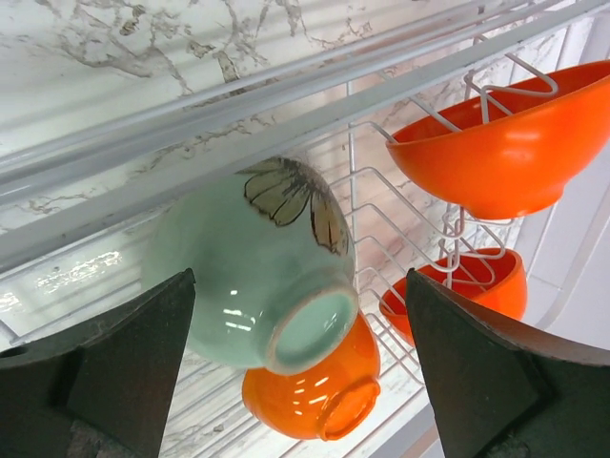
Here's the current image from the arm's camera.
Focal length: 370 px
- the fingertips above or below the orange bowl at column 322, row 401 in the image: above
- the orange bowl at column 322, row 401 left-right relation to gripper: right
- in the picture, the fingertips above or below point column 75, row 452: above
